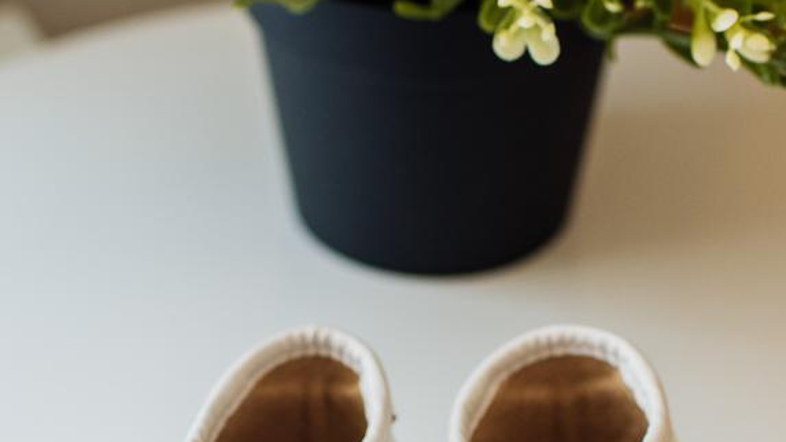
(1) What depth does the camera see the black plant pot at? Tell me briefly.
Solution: 485 millimeters, roughly.
